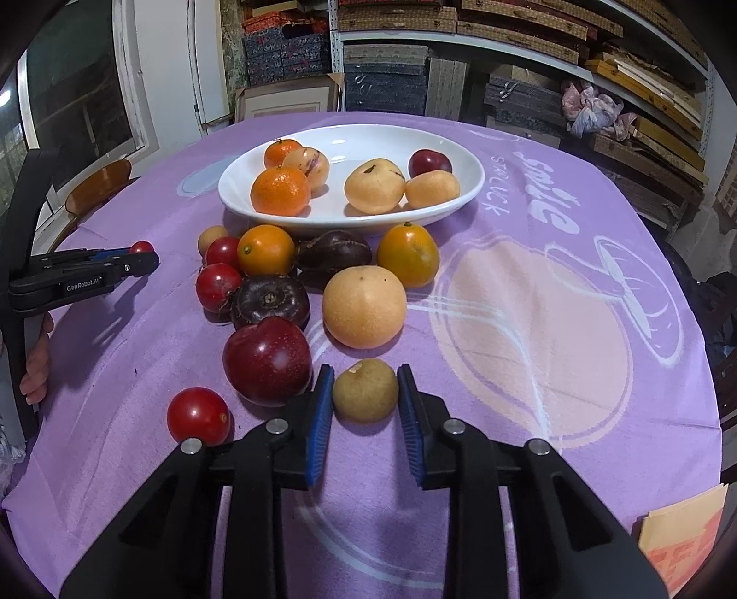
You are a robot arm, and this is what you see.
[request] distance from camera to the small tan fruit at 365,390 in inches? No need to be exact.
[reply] 4
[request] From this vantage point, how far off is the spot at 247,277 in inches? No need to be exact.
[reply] 7
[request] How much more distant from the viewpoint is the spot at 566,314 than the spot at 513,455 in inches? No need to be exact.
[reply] 4
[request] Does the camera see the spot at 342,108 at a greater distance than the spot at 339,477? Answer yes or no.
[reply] Yes.
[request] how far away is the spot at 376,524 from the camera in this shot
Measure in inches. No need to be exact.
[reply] 4
